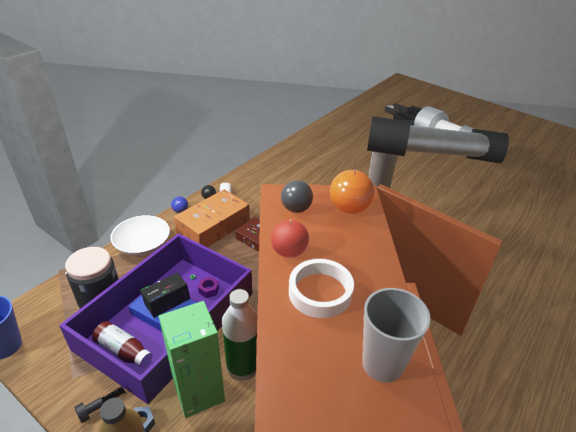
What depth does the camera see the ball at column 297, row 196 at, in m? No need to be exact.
Approximately 0.78 metres.
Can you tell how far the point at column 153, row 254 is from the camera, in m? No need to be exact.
Approximately 0.98 metres.
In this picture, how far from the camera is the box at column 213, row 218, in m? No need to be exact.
Approximately 1.11 metres.
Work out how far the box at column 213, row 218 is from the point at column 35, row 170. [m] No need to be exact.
Approximately 1.44 metres.
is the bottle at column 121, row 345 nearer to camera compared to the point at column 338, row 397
No.
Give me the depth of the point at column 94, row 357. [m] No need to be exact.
Approximately 0.82 metres.
